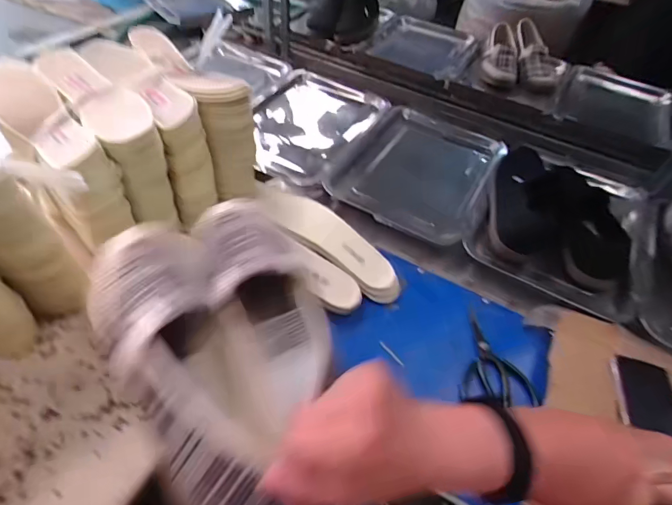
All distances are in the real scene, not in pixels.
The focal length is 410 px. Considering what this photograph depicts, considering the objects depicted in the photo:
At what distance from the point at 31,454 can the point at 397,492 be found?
418 millimetres

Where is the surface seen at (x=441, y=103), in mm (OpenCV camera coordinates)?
(278, -392, 1069)

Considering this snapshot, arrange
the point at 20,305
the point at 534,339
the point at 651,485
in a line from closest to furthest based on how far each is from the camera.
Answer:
the point at 651,485 → the point at 20,305 → the point at 534,339

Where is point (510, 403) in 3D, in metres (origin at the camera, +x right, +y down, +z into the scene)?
(0.242, 0.209, 0.562)

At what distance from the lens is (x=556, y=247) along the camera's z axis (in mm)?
676

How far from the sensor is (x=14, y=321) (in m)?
0.455

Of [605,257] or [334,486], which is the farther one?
[605,257]

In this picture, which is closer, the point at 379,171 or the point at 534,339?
the point at 534,339

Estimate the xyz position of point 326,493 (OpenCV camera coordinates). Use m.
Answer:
(-0.005, 0.135, 0.227)

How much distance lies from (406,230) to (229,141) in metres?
0.336

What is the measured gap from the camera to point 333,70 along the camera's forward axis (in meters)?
1.121

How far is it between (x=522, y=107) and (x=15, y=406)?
45.50 inches

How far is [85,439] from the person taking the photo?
44.6cm

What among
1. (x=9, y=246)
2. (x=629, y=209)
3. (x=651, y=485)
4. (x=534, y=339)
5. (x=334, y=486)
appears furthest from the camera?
(x=629, y=209)

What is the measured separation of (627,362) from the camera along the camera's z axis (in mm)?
531

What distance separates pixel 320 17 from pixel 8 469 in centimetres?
125.2

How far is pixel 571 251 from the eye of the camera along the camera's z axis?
2.184 ft

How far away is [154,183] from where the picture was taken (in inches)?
22.78

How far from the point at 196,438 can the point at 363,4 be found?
51.07 inches

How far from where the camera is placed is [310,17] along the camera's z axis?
1234mm

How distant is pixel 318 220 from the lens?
665 mm

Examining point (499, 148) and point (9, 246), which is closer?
point (9, 246)

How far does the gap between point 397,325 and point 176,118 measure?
1.556 feet
